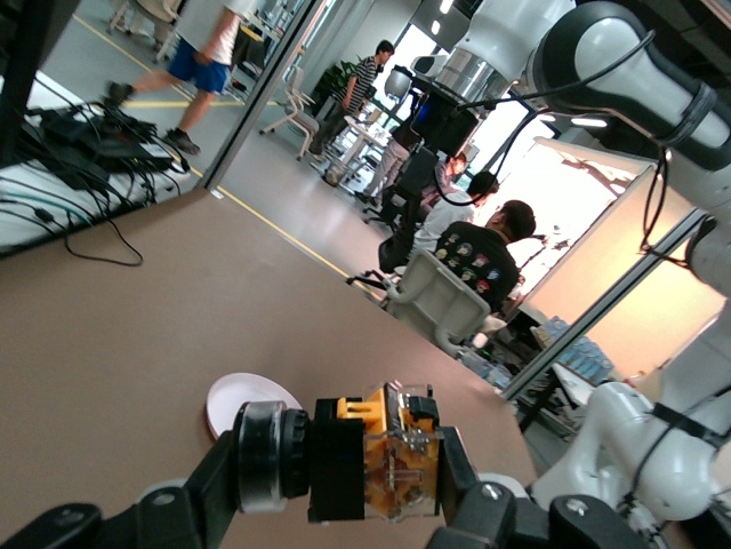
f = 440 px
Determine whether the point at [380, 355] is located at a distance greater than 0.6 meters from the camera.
yes
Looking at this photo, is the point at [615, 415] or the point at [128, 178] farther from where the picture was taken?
point at [128, 178]
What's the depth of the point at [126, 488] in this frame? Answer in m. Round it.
0.53
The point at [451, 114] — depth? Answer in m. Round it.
0.55
